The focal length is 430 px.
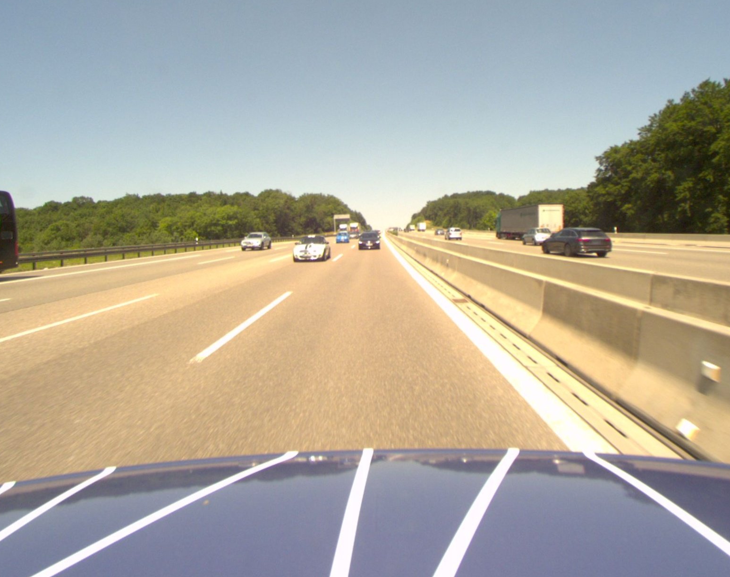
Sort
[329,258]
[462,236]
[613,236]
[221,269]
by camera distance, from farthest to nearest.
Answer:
[462,236], [329,258], [221,269], [613,236]

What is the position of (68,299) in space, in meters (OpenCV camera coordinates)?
(-8.08, 0.23, 11.90)

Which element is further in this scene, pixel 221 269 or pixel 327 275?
pixel 221 269

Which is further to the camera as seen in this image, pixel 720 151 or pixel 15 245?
pixel 720 151

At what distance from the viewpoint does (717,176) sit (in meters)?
57.5

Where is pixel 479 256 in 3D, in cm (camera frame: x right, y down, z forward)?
(436, -128, 1637)

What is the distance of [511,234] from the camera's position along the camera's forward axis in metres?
52.8

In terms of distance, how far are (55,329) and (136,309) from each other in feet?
6.75

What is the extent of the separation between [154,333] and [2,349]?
2.12 m

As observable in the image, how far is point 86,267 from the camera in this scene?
79.8ft

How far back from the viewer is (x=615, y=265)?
57.0 ft

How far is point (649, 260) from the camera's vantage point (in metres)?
19.7

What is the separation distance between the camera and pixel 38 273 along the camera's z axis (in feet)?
69.5

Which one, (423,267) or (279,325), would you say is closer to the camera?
(279,325)

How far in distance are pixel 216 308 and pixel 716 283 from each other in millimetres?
13152

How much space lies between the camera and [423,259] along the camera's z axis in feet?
63.2

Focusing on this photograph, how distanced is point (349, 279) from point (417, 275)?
8.11 feet

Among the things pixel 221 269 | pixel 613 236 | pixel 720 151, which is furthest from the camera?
pixel 720 151

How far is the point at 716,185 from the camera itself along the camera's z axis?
5745 centimetres

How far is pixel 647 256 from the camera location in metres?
17.6

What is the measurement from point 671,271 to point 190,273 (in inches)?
725

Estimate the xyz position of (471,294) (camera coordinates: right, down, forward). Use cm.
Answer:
(234, 9, 950)

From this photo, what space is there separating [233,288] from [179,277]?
492cm
